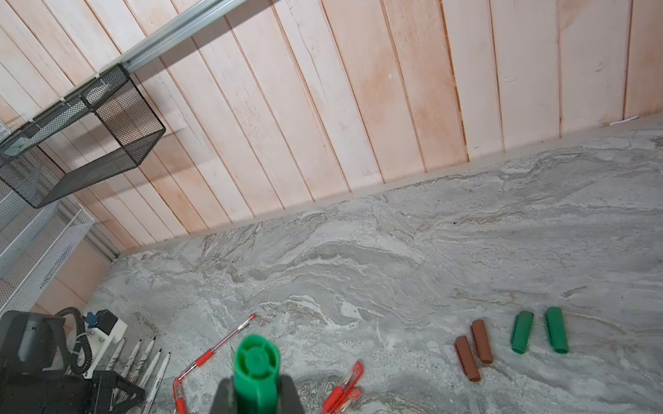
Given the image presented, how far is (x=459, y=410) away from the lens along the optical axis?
1.209ft

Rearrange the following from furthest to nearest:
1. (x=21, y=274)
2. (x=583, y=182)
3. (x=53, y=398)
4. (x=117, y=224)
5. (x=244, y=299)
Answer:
(x=117, y=224) → (x=21, y=274) → (x=244, y=299) → (x=583, y=182) → (x=53, y=398)

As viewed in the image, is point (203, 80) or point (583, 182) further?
point (203, 80)

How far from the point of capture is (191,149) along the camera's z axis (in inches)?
25.60

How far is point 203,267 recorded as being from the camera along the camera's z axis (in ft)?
2.168

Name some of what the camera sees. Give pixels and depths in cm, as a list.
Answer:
- green cap [255,398]: 7.9 cm
- black basket [77,154]: 66.3 cm

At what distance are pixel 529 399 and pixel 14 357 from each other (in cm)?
55.3

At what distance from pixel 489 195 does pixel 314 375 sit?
34.0 cm

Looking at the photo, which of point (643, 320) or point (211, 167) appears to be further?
point (211, 167)

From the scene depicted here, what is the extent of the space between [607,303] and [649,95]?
31.1cm

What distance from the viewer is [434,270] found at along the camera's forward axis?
48.4 centimetres

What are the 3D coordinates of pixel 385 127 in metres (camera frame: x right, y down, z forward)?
(0.081, -0.126, 0.601)

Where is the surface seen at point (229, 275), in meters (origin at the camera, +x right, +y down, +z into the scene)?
(-0.200, 0.124, 0.615)

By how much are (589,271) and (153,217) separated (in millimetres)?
803

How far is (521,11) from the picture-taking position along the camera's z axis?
1.623 feet

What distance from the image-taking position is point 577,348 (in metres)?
0.381

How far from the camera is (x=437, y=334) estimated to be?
425 millimetres

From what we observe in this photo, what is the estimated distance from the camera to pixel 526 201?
0.514 meters
